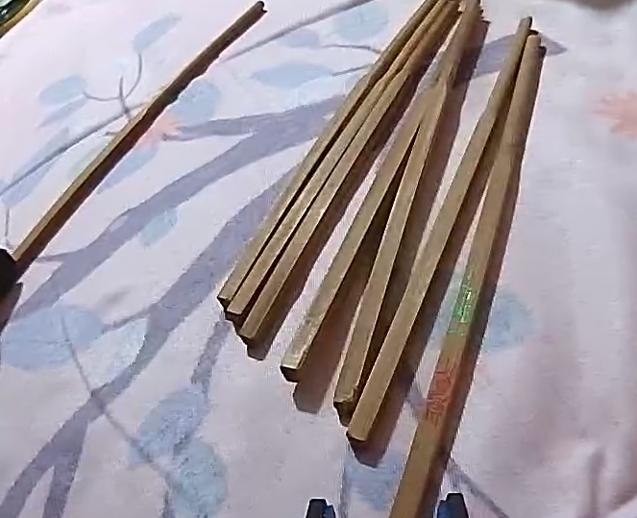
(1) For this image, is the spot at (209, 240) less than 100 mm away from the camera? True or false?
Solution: false
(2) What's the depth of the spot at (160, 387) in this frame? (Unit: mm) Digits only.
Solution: 172
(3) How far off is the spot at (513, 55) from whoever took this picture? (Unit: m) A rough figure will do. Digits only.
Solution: 0.23
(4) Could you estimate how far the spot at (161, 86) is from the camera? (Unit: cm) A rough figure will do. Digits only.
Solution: 29
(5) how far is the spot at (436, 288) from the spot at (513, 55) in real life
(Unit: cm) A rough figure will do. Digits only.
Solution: 12
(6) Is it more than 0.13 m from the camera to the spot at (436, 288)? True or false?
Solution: true
